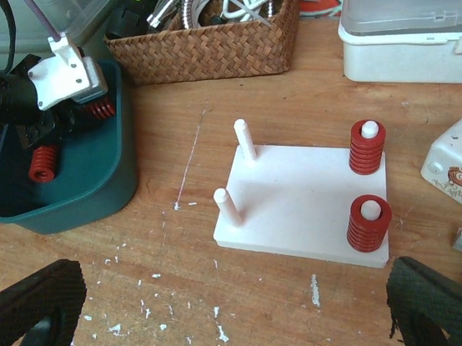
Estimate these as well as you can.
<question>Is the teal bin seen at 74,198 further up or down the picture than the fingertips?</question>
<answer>The teal bin seen at 74,198 is further up in the picture.</answer>
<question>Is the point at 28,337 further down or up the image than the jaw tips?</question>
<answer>In the image, the point at 28,337 appears further down.</answer>
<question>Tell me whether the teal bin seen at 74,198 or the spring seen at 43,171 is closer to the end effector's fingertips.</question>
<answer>The answer is the teal bin.</answer>
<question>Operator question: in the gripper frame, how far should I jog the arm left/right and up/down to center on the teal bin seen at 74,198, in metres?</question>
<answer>To center the teal bin seen at 74,198 on the tool axis, the gripper moves 0.162 m to the left and 0.105 m down.</answer>
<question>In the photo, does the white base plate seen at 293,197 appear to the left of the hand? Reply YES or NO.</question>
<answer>NO</answer>
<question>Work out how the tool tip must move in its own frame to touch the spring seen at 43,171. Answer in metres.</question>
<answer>Measured from the fingertips in the end effector's frame, the spring seen at 43,171 lies 0.253 m to the left, 0.128 m down and 0.294 m forward.</answer>
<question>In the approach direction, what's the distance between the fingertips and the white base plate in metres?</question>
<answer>Still 0.205 m.</answer>
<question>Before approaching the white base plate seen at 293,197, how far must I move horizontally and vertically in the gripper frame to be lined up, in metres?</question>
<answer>Move the gripper 0.057 m to the right and 0.106 m down.</answer>
